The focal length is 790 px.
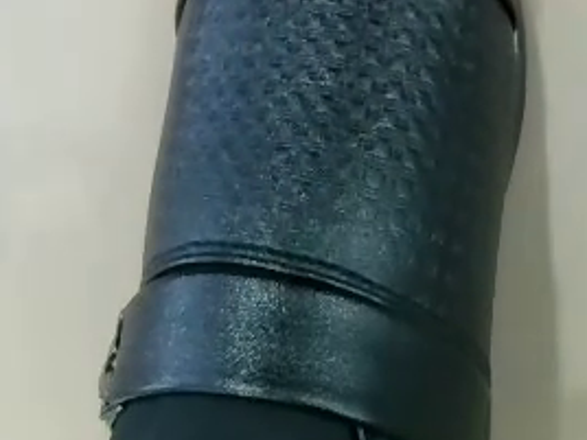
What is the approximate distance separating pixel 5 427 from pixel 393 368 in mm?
214

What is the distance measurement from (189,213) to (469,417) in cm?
6.5

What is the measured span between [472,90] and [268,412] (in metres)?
0.075

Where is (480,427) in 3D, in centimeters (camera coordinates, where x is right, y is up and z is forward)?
(3.4, -3.8, 14.0)

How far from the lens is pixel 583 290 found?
0.186 m

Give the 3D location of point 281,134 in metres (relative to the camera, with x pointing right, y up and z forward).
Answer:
(-0.002, 0.016, 0.149)

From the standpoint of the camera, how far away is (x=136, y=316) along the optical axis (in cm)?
15.0

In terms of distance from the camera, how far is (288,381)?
0.130 metres

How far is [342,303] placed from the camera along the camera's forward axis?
137mm

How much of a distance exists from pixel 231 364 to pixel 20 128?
0.552 feet

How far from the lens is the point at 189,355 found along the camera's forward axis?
0.446ft

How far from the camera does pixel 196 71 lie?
0.545 ft

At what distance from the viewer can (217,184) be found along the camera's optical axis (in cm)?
15.0

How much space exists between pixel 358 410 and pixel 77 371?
0.166 meters

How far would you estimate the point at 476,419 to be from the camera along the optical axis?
0.458ft

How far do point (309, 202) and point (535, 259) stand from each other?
76mm

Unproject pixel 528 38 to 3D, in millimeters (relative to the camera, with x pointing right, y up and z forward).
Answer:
(56, 45, 185)

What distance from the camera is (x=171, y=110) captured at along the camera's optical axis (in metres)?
0.170
